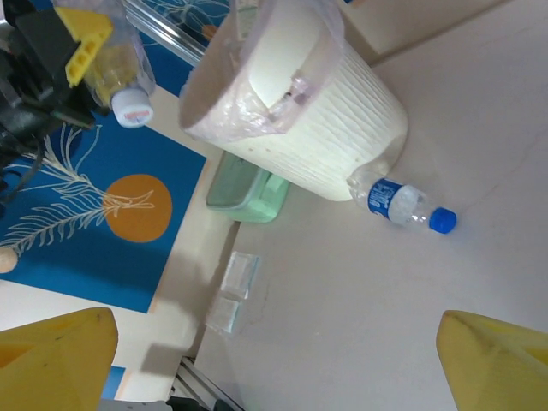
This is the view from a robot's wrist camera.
In a frame centered on the bottle at (400, 203) with image x pointing right, is the x coordinate of the white cap at (132, 107) positive or negative?
negative

Working right-to-left across the frame, which of the bottle at (400, 203) and the white cap at (132, 107) gets handled last, the white cap at (132, 107) or the bottle at (400, 203)?
the white cap

Splitting the photo down the middle, which half would be wrong to throw away if the blue cap at (442, 223) is needed, left or right?
right

A scan reads the image's pixels row by row starting from the top. Which does it reach first, the bottle at (400, 203) or the white cap at (132, 107)?
the white cap

